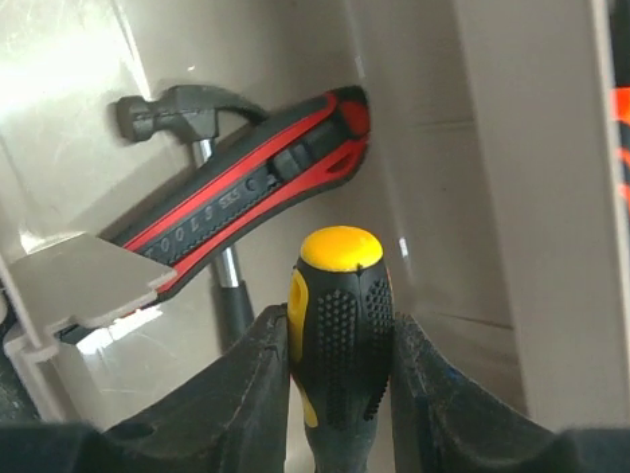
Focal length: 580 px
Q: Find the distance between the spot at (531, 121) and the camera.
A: 165 mm
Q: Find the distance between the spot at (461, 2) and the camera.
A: 169 mm
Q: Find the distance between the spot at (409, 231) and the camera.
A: 328 mm
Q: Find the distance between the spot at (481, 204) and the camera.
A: 281 mm
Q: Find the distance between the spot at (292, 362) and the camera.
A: 136 mm
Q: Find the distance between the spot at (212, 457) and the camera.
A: 58 mm
